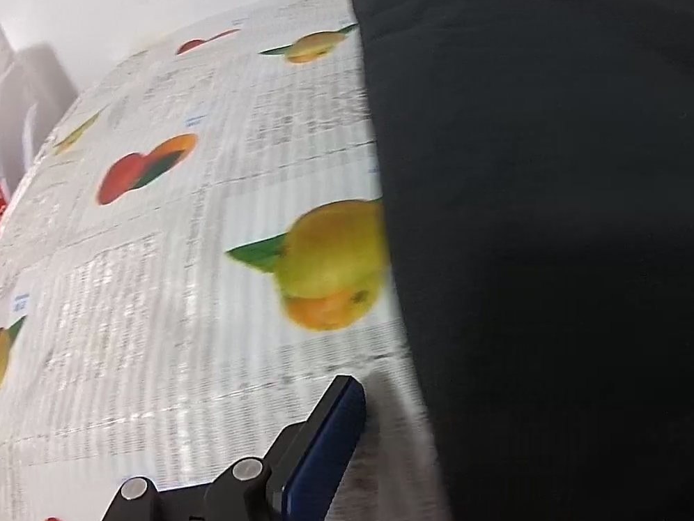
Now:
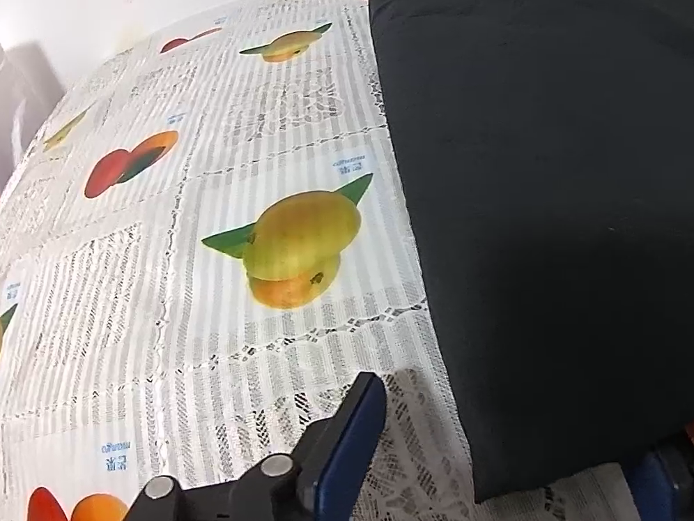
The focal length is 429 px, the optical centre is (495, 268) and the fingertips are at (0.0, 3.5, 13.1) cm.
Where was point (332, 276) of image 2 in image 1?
[376, 295]
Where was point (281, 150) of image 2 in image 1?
[311, 154]
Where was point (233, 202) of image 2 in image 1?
[260, 210]
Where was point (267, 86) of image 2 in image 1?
[293, 88]
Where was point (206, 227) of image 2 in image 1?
[231, 238]
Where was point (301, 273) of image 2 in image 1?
[340, 290]
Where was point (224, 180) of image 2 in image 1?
[249, 186]
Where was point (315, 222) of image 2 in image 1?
[353, 234]
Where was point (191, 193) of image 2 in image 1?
[213, 200]
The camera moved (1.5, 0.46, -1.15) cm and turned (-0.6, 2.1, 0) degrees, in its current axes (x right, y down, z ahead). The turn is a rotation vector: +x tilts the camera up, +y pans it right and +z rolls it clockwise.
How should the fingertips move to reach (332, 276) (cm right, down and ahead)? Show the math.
In image 1: (376, 295)
Lens distortion: too large to triangulate
Depth by eye ≈ 15.1 cm
Right of the camera ≈ -6.0 cm
Down from the camera ≈ 0.3 cm
Offset = (right, down, depth) − fingertips = (-6.0, 0.3, 15.1) − (0.0, 3.5, 13.1) = (-6.0, -3.2, 2.0) cm
Between the fingers? no
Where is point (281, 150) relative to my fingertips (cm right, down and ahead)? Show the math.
In image 1: (311, 154)
Lens distortion: too large to triangulate
Depth by eye ≈ 19.9 cm
Right of the camera ≈ -11.2 cm
Down from the camera ≈ -6.2 cm
Offset = (right, down, depth) − fingertips = (-11.2, -6.2, 19.9) − (0.0, 3.5, 13.1) = (-11.2, -9.7, 6.8) cm
Between the fingers? no
